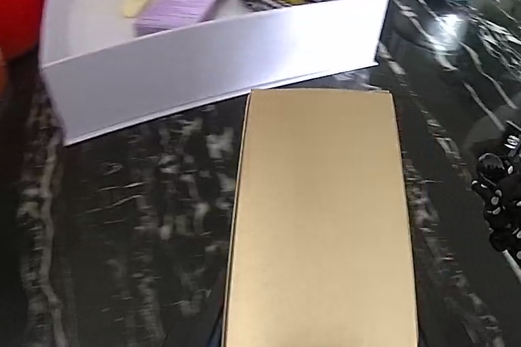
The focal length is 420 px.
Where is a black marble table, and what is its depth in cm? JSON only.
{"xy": [99, 229], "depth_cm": 19.1}
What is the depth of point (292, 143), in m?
0.11
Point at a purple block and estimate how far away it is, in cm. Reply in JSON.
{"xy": [180, 6], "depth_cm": 29.8}
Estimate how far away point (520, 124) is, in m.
0.24
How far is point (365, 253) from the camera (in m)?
0.10
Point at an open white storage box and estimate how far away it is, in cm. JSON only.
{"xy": [208, 67], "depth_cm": 23.7}
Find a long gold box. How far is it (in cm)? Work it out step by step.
Pixel: (321, 256)
Edges: (229, 272), (413, 272)
Span in the image = 413 - 229 = 184 px
Physical span ≈ 4.3 cm
Depth = focal length × physical span / span in the image = 420 × 4.3 / 184 = 9.8 cm
